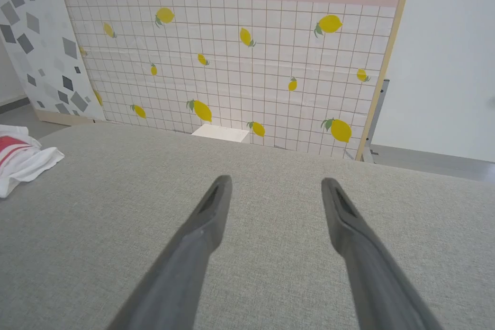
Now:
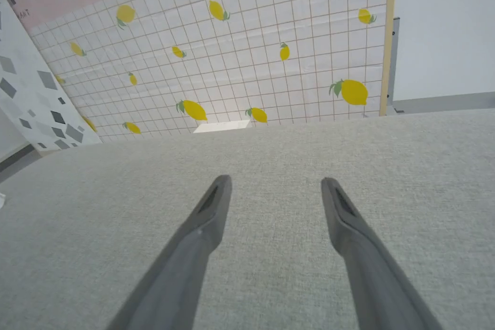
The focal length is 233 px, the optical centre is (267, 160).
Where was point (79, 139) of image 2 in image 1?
[82, 109]
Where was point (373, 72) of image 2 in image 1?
[358, 119]
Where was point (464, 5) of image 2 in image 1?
[440, 83]
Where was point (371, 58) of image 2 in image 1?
[359, 108]
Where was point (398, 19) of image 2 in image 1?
[388, 81]
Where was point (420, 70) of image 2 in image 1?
[397, 124]
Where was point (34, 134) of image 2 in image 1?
[36, 92]
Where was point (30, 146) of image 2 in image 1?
[24, 101]
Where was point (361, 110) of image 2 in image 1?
[343, 146]
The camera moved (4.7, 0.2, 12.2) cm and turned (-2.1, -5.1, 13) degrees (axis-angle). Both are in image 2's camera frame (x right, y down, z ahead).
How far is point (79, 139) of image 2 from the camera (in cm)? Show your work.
Same point in image 1: (82, 109)
Lens distortion: small
With the camera's turn undone = (82, 109) rotated by (2.1, 5.1, -13) degrees = (106, 142)
Parallax in x = 106 - 79 = 27 px
Pixels from centre = 106 - 267 = -161 px
Depth = (focal length × move right - pixels from centre × move ahead) / parallax = (233 × 4.7 - (-161) × 12.2) / 27 = (1095.1 - (-1964.2)) / 27 = 3059.3 / 27 = 113.3 cm
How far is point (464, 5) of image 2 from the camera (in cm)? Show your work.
Same point in image 1: (440, 83)
Lens distortion: too large to triangulate
Estimated depth ≈ 70.0 cm
